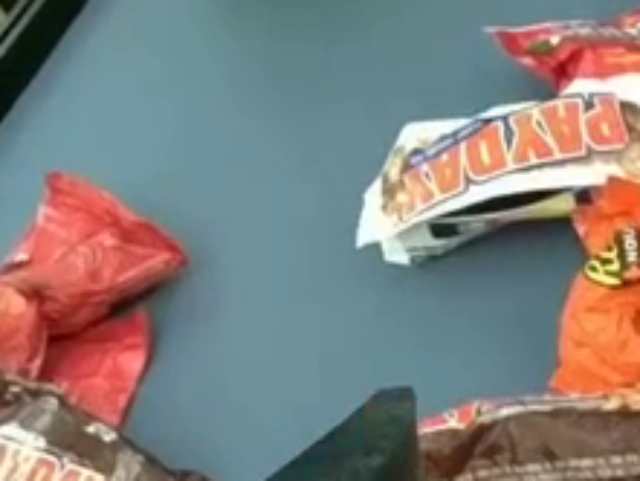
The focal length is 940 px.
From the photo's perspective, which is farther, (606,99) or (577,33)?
(577,33)

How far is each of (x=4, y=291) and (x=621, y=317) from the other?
0.190m

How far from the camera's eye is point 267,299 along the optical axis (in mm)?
299

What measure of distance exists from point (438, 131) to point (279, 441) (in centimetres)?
9.8

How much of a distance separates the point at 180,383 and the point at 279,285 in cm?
4.3

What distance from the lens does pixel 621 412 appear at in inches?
7.49

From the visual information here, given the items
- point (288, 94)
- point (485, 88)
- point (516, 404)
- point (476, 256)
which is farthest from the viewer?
point (288, 94)

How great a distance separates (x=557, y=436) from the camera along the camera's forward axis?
0.634ft

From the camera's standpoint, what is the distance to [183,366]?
0.962 ft

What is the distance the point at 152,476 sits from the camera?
9.60 inches

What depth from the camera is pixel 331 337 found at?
0.276 meters

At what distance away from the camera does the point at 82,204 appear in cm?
34.9

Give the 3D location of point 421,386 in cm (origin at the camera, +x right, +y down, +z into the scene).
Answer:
(2.7, 3.9, 24.9)

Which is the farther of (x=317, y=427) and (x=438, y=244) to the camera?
(x=438, y=244)

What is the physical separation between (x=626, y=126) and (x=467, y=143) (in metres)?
0.044

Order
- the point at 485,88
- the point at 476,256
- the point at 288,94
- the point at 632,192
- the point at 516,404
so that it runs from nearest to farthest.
the point at 516,404, the point at 632,192, the point at 476,256, the point at 485,88, the point at 288,94

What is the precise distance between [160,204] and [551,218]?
153mm

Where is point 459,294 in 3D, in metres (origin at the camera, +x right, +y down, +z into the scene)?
(0.040, 0.015, 0.267)

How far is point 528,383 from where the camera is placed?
235 millimetres

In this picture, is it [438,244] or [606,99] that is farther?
[438,244]

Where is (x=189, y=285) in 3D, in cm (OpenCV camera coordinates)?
(-4.2, 1.5, 32.0)

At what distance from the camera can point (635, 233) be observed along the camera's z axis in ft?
0.737

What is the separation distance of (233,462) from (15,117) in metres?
0.257
